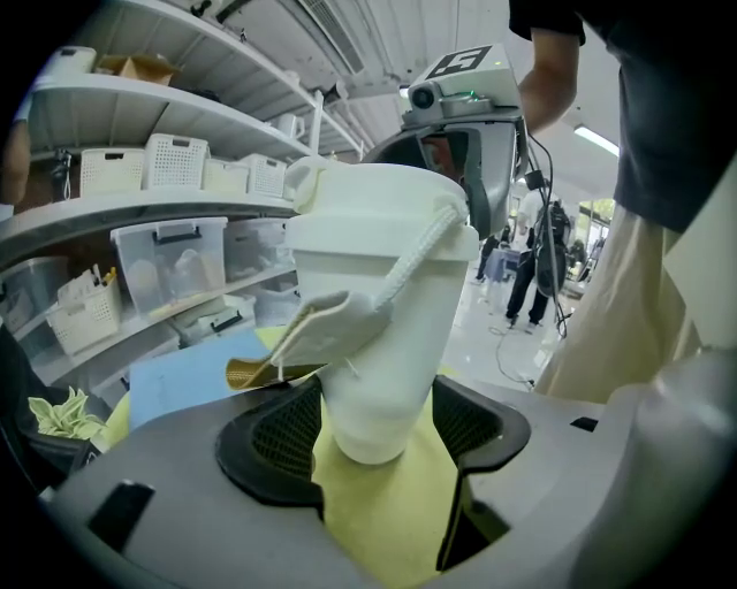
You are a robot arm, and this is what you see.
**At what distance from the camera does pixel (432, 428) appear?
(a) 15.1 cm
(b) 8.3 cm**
a

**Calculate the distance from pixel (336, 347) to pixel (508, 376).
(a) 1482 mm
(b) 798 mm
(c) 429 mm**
a

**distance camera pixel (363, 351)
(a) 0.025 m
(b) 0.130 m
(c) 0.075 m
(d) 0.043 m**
c

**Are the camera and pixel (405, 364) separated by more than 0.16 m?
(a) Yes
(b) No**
b

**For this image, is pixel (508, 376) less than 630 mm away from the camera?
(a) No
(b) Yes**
a

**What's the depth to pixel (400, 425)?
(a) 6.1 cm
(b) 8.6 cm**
b

